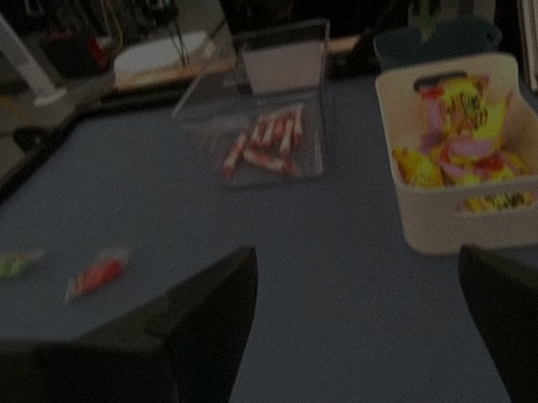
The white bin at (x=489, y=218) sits 19 cm from the gripper's fingertips.
